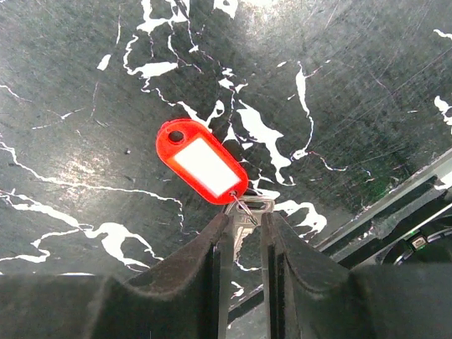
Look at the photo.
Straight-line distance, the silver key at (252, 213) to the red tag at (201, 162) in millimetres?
~42 mm
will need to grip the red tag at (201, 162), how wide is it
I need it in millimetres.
~23 mm
